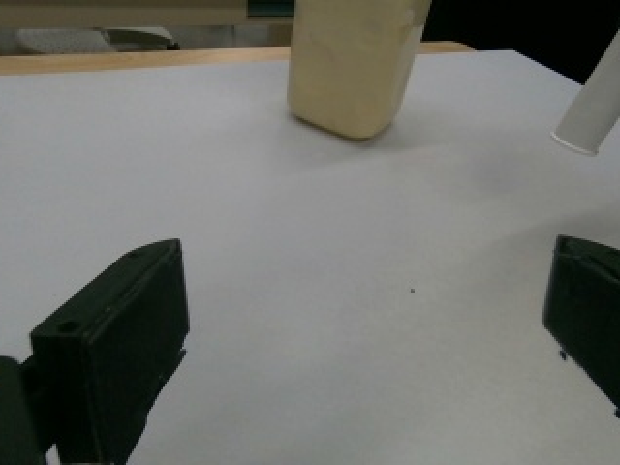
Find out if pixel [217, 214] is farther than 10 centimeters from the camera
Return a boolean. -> True
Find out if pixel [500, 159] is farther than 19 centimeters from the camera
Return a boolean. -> True
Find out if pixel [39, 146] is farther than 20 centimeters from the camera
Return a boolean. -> True
